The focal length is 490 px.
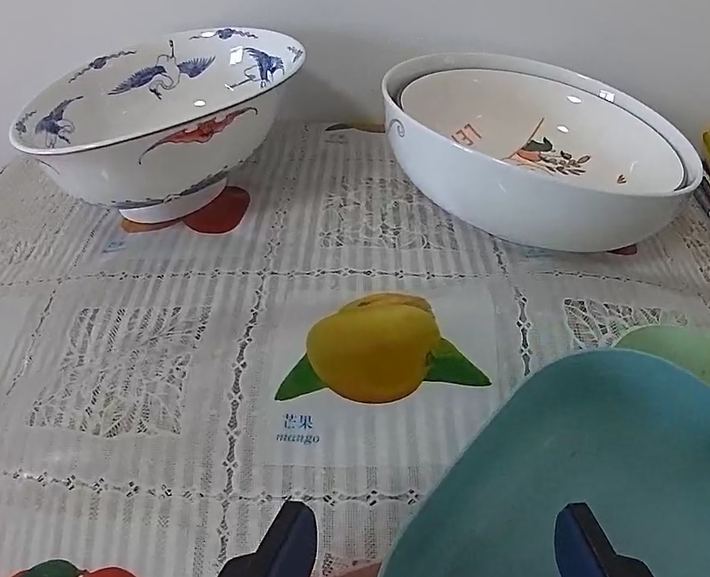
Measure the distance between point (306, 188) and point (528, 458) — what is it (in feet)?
0.74

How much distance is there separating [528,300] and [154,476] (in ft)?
0.61

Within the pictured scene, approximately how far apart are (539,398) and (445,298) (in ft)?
0.34

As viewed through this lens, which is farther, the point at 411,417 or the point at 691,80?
the point at 691,80

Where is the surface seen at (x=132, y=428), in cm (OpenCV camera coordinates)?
(-9.5, 5.3, 18.5)

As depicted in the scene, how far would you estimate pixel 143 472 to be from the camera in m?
0.17

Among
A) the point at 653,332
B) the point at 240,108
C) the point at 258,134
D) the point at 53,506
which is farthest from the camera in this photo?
the point at 258,134

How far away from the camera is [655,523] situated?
117 mm

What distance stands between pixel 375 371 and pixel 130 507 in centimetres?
11.5

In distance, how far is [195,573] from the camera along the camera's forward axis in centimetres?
14.5

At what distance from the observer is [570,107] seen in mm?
325

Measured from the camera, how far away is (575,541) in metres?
0.08

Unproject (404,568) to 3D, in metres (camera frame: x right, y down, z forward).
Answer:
(0.010, 0.064, 0.100)

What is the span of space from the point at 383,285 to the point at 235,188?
132 mm

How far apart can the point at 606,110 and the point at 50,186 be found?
1.362 ft

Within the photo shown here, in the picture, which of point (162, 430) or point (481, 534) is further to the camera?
point (162, 430)

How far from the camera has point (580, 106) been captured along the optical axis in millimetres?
322

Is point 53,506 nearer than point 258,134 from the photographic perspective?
Yes

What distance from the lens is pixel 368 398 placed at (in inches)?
7.63

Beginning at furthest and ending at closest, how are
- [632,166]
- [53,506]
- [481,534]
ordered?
[632,166] > [53,506] > [481,534]

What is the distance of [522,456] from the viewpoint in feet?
0.42

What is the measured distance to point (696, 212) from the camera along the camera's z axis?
0.33m

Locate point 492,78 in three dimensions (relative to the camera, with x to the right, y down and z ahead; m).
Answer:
(0.093, -0.159, 0.331)
